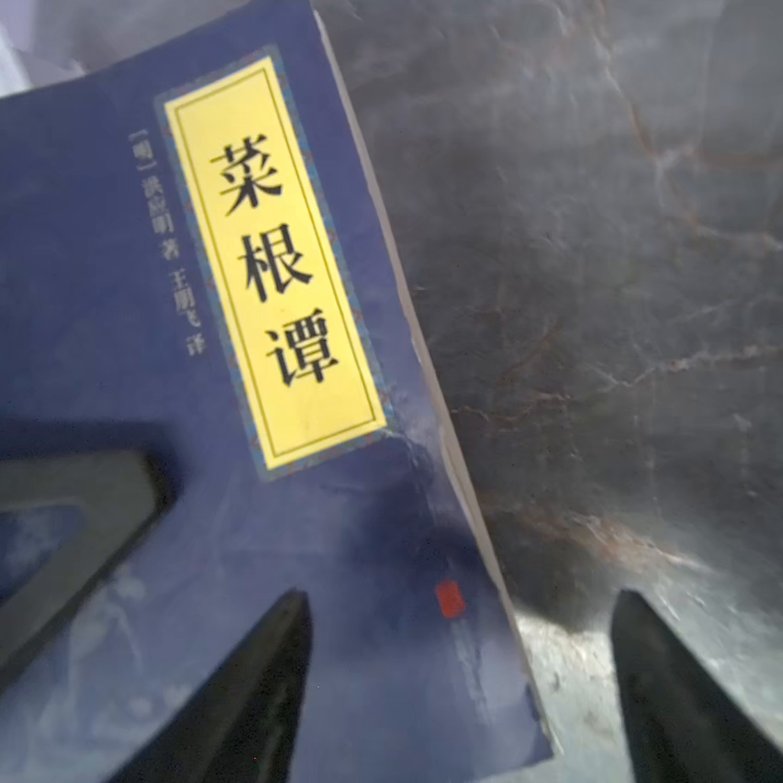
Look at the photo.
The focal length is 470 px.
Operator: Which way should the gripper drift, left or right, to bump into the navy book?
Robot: left
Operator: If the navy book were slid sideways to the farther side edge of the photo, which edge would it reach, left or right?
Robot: right
